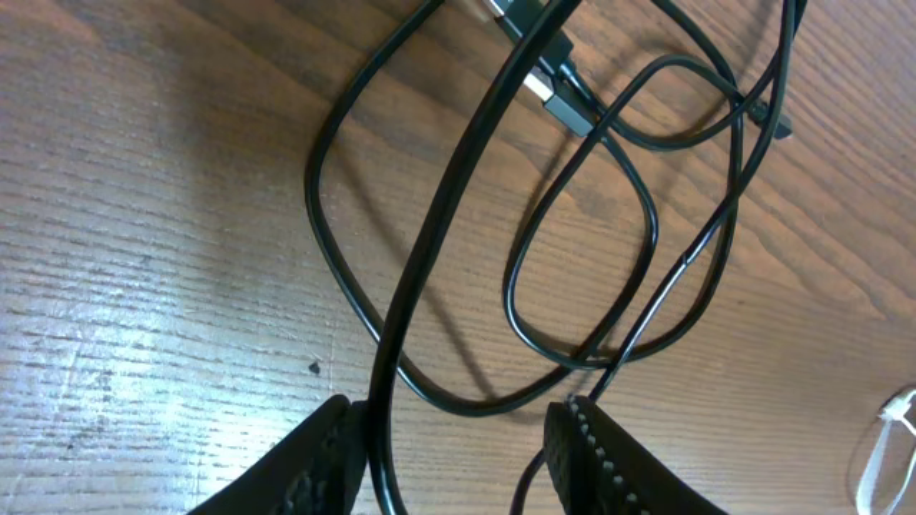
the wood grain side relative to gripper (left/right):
Left.
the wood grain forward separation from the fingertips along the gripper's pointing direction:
1.8 inches.
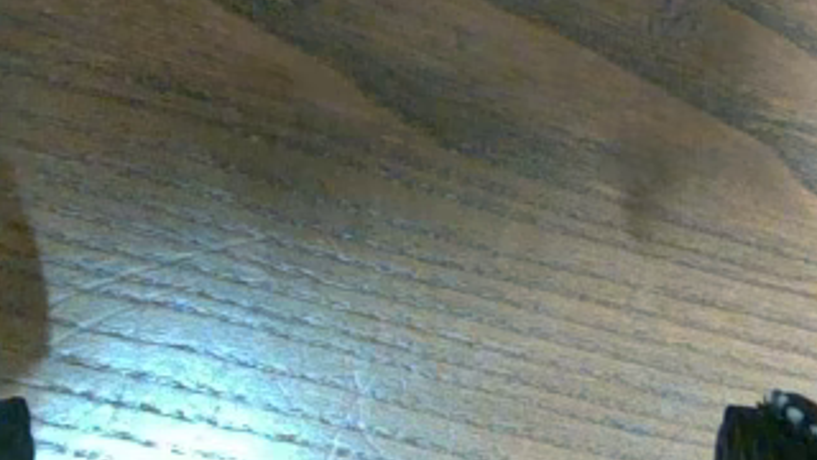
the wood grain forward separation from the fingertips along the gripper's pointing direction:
1.2 inches.
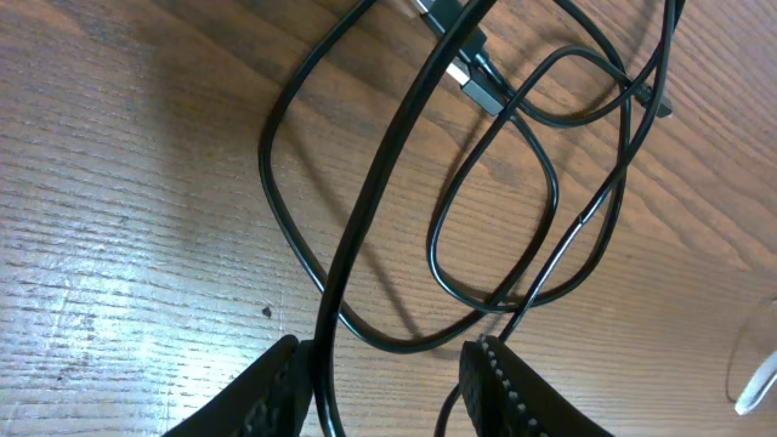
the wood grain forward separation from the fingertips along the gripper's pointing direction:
1.8 inches.
